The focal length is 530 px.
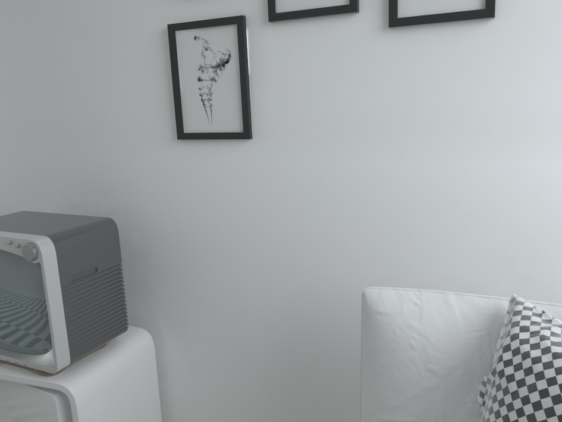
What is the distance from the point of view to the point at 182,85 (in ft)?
4.73

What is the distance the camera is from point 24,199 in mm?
1834

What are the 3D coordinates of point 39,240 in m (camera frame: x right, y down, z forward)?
(-0.58, 0.07, 1.27)

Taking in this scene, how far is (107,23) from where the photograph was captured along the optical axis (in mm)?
1523

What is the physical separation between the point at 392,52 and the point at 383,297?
549mm

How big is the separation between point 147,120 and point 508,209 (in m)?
0.99

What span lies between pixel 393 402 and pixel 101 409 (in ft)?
2.70

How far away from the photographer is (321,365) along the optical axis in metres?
1.44

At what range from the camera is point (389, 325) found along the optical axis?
3.40 ft

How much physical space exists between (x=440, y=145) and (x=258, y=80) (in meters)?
0.48

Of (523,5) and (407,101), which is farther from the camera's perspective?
(407,101)

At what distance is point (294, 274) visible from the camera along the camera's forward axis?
142cm

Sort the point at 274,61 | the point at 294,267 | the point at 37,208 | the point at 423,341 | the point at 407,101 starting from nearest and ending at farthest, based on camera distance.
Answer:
1. the point at 423,341
2. the point at 407,101
3. the point at 274,61
4. the point at 294,267
5. the point at 37,208

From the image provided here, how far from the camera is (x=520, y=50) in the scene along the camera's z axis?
3.54ft

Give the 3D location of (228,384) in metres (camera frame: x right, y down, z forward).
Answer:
(-0.16, 0.53, 1.60)

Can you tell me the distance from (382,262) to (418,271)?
0.09 metres

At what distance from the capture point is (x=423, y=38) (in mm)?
1156

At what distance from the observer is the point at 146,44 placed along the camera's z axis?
1.48 m

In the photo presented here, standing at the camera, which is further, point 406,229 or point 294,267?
point 294,267

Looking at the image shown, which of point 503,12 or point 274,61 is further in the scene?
point 274,61

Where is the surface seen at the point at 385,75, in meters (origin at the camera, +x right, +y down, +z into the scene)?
(0.24, -0.31, 1.21)

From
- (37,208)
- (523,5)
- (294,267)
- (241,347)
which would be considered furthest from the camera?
(37,208)

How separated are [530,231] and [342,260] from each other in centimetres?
44
